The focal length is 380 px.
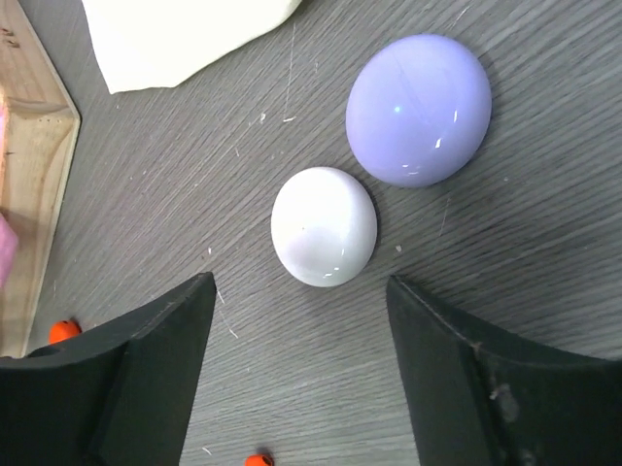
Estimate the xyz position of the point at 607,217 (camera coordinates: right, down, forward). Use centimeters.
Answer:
(8.5, -0.5, 10.6)

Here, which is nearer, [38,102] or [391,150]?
[391,150]

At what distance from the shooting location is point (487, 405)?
68 millimetres

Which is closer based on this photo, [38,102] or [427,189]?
[427,189]

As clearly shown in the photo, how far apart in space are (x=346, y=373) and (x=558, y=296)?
92 mm

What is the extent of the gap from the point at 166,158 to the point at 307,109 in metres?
0.123

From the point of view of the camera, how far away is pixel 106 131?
30.8 cm

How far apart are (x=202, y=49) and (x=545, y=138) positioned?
165 mm

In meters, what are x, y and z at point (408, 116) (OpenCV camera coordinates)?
(0.032, -0.038, 0.118)

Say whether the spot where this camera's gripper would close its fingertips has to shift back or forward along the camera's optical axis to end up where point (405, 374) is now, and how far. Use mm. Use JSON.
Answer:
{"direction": "back", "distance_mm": 26}

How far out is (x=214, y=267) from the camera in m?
0.228

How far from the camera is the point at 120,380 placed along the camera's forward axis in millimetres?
76

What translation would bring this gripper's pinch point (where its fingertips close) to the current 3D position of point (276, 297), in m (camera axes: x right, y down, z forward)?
(-0.013, 0.013, 0.046)

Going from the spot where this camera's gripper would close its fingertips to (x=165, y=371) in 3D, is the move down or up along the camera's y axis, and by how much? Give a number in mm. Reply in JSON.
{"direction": "down", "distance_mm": 17}

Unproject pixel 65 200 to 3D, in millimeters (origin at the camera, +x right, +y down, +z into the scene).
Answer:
(-243, -37, 382)

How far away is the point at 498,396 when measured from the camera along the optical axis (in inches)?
2.50

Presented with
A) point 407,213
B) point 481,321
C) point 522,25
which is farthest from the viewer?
point 407,213

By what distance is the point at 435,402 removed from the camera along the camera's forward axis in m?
0.095

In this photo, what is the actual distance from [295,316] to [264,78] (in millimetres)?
118

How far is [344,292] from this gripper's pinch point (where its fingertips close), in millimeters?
27

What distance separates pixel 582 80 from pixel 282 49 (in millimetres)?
122

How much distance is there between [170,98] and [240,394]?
189mm

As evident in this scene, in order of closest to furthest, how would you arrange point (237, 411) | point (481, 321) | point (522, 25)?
point (481, 321) < point (522, 25) < point (237, 411)

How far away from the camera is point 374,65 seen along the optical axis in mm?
127

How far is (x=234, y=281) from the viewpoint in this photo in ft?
0.711

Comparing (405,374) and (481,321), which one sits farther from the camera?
(405,374)

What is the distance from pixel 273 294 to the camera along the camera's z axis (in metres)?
0.197
